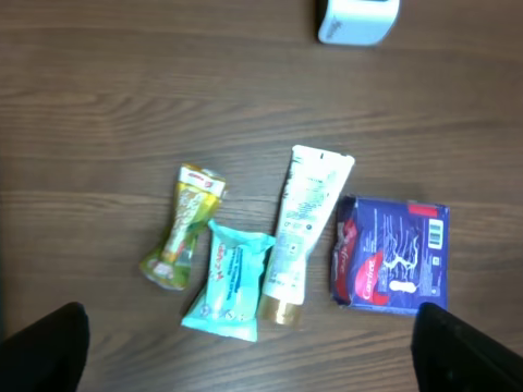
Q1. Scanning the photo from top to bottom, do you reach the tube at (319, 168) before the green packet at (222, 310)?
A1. yes

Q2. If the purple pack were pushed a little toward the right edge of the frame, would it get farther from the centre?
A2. yes

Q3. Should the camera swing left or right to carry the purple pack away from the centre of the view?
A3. left

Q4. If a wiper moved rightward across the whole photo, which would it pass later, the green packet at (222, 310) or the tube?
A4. the tube

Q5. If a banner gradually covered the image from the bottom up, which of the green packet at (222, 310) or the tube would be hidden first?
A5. the green packet

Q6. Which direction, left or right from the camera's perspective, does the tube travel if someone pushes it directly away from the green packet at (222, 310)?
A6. right

